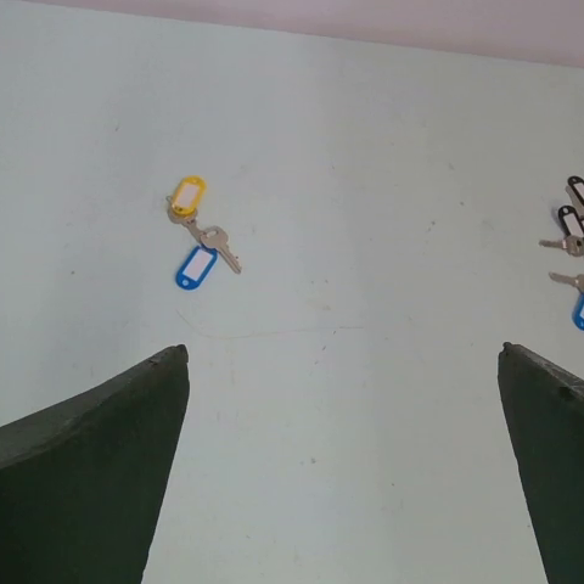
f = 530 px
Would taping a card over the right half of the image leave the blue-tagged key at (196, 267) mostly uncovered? yes
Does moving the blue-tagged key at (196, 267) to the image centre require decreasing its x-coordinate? no
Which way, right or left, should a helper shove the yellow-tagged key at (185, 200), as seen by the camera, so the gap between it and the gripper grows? left
